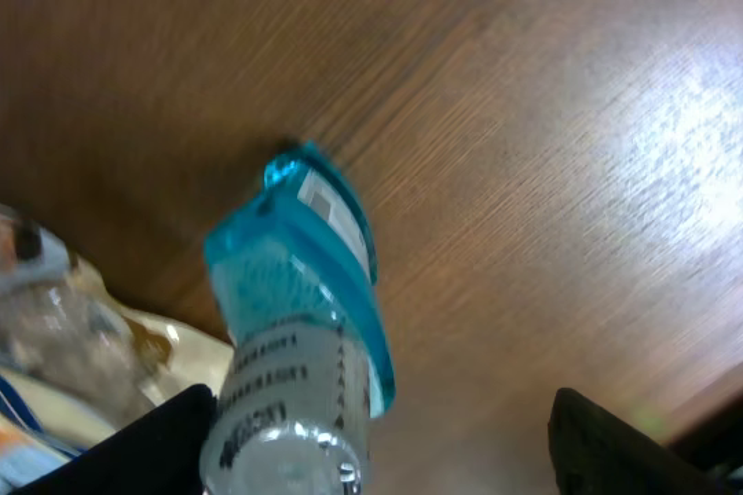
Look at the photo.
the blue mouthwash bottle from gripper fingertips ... 4.5 cm
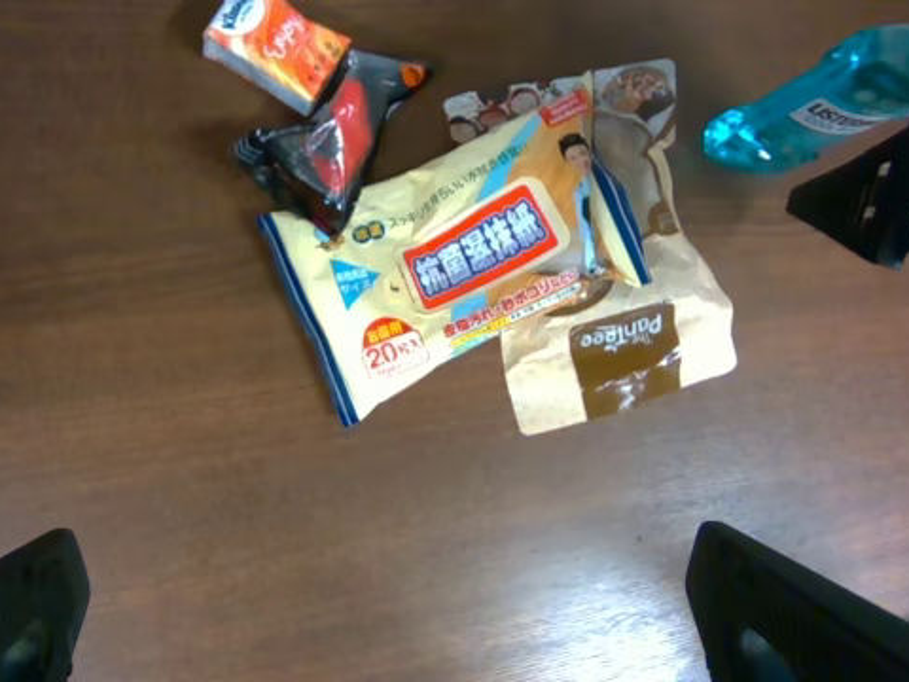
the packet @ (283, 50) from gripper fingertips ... 33.9 cm
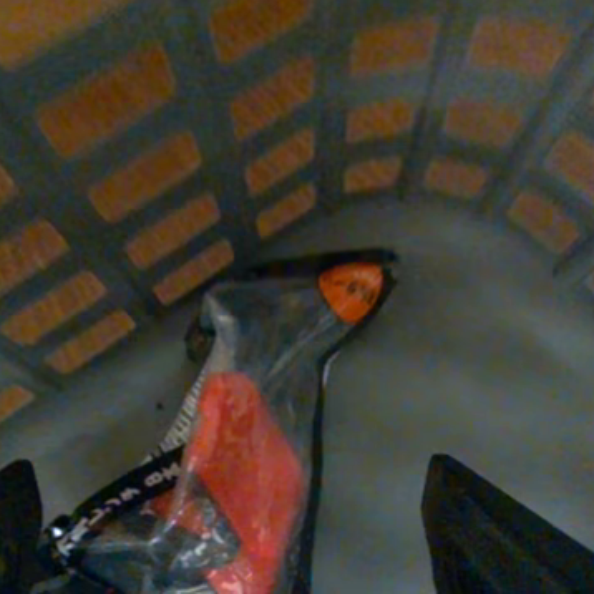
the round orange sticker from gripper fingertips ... 7.0 cm
